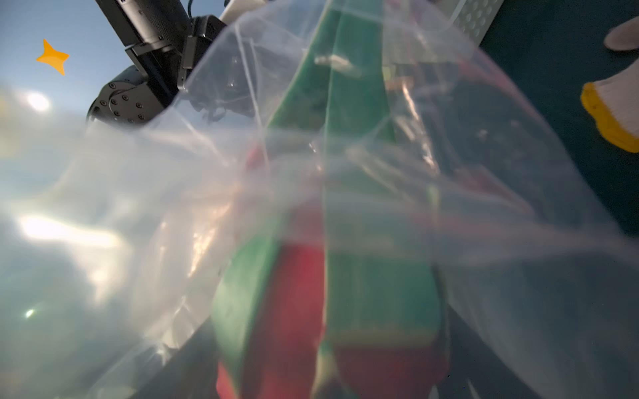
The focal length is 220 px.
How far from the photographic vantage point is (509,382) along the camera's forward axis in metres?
0.056

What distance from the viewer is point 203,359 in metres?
0.066

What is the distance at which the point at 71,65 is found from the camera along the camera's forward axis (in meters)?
0.516

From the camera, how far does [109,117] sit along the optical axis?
0.237m

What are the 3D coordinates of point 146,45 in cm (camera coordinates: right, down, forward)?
(-16.3, -12.8, 21.1)

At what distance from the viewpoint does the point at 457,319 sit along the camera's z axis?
2.87 inches

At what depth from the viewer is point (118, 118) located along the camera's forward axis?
23.8 centimetres

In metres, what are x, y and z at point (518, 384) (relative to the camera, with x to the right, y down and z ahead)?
(0.049, 0.045, 0.055)

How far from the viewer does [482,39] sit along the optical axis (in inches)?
12.19

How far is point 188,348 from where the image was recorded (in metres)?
0.068

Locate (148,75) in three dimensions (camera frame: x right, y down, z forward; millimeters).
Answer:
(-167, -105, 219)

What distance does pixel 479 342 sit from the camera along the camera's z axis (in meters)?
0.068
